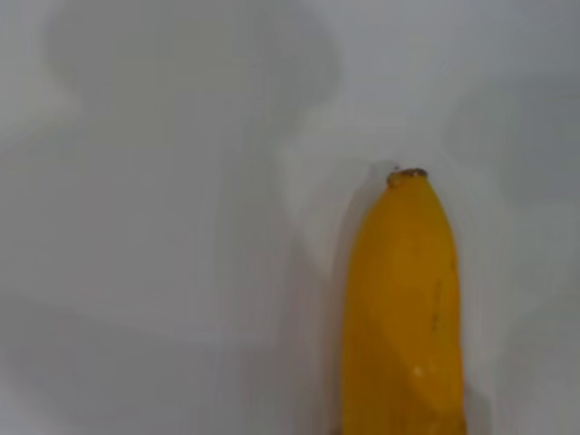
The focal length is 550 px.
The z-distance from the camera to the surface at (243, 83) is 20.2 centimeters.
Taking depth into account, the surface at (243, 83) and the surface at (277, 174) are 3.5 centimeters apart.
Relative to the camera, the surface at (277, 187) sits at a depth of 20.3 centimeters.
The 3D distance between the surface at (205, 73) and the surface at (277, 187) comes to 4.8 centimeters.
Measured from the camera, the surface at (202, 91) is 19.9 centimeters away.
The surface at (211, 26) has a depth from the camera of 20.1 centimeters.
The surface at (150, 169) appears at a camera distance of 19.5 centimeters.
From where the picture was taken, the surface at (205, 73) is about 20.0 centimeters away.
